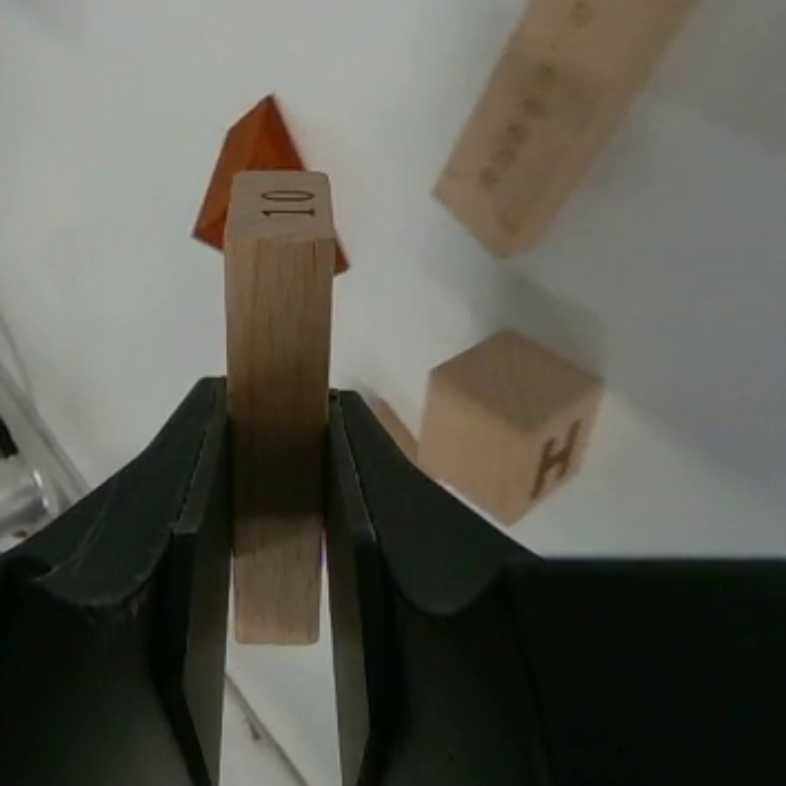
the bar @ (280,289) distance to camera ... 0.12 m.
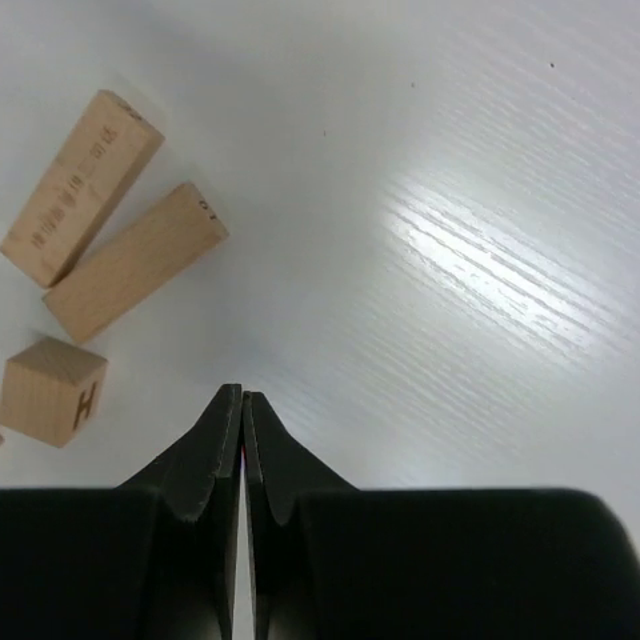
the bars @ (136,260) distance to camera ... 0.20 m.
